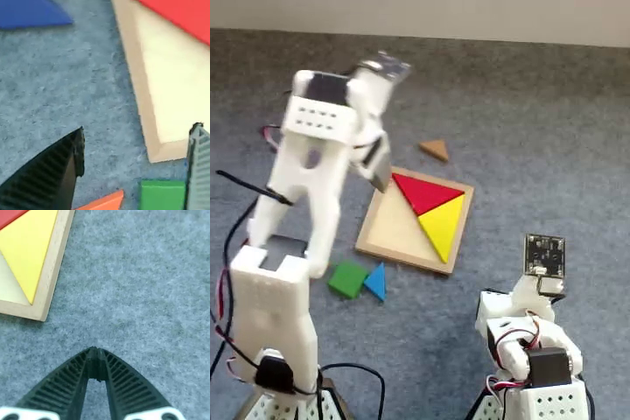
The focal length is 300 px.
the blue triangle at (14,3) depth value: 17.0cm.
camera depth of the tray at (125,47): 17.9cm.
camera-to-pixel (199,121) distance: 20.4cm.
